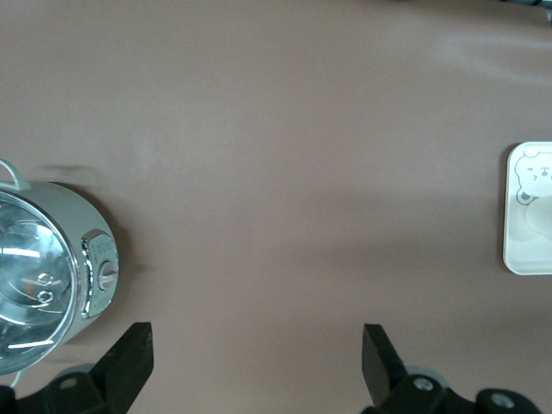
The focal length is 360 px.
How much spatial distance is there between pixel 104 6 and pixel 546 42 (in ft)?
2.31

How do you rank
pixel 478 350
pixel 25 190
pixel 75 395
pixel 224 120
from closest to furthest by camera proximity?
pixel 75 395, pixel 25 190, pixel 224 120, pixel 478 350

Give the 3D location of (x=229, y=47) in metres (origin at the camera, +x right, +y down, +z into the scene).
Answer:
(-0.073, -0.250, 0.558)

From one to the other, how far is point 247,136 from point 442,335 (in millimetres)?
470

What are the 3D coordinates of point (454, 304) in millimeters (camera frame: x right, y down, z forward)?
(305, 165, 600)

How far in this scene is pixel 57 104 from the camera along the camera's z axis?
1.832 feet

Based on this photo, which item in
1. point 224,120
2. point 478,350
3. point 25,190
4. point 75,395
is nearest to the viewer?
point 75,395

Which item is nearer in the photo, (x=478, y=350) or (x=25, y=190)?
(x=25, y=190)

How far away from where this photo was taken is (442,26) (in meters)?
0.56

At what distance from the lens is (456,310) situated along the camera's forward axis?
60.1 cm

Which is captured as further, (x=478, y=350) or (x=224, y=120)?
(x=478, y=350)

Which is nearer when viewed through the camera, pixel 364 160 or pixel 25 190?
pixel 25 190

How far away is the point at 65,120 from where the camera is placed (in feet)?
1.84

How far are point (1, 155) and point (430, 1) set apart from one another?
28.41 inches

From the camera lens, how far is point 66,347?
59.0 cm

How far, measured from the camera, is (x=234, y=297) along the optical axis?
0.59 meters

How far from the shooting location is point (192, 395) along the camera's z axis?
60.0cm

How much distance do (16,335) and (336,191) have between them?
0.52 metres

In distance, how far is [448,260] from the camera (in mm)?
594

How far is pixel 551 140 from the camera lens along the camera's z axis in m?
0.58

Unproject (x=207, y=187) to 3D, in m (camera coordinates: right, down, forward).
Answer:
(-0.110, -0.032, 0.575)

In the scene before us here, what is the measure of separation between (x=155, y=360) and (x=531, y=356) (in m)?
0.65

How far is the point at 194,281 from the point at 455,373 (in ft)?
1.56
